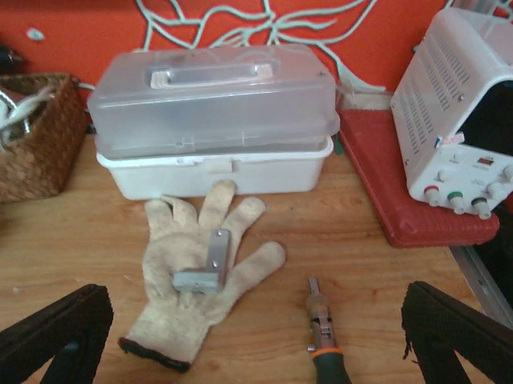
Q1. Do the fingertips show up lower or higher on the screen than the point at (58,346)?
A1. higher

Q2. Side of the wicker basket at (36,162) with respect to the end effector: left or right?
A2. left

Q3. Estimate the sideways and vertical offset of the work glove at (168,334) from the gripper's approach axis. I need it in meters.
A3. left: 0.079 m, down: 0.166 m

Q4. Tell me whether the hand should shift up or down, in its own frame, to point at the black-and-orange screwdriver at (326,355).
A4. down

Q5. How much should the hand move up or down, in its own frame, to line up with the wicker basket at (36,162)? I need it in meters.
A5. down: 0.055 m

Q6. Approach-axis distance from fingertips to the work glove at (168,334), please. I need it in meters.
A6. approx. 0.117 m

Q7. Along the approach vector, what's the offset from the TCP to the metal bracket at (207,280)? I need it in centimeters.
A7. approx. 15.3 cm

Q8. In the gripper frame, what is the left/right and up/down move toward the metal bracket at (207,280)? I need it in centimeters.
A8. left: 4.8 cm, down: 13.6 cm

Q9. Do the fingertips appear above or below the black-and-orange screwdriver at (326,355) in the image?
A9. above

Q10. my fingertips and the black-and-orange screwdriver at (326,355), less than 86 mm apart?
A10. no

